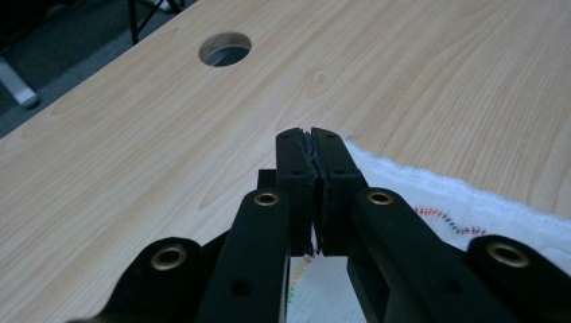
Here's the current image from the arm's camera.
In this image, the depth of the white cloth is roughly 6.1 inches.
